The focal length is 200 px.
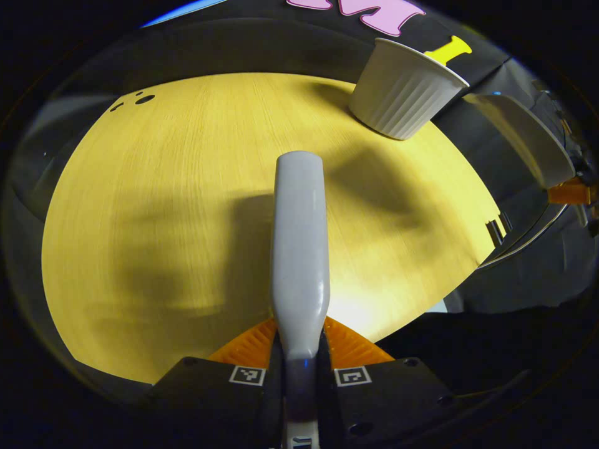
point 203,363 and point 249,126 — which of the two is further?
point 249,126

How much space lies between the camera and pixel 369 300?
210 mm

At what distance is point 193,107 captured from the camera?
0.880 feet

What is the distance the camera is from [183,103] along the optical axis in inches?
10.62

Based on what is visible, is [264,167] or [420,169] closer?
[264,167]

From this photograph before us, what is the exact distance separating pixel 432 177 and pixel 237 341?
0.453 meters

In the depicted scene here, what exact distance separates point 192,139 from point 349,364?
0.326m

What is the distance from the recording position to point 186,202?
20.0 cm

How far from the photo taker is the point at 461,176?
0.413 meters

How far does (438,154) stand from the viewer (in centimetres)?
41.5

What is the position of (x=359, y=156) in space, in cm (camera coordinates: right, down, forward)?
(9.8, -12.9, 30.4)

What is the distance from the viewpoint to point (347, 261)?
22.4cm

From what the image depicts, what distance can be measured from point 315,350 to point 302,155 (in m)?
0.145

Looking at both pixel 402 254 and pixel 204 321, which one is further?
pixel 402 254

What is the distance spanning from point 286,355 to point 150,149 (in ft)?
1.047

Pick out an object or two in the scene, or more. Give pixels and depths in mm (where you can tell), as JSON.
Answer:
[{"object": "wooden table", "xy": [165, 206], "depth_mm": 192}, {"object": "dustpan", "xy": [527, 140]}, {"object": "white ribbed bin", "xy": [402, 93], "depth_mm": 251}, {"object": "broom", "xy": [299, 249], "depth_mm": 110}]

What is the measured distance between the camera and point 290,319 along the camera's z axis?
96mm

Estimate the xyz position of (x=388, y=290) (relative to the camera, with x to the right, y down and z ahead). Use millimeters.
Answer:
(111, 93, 220)
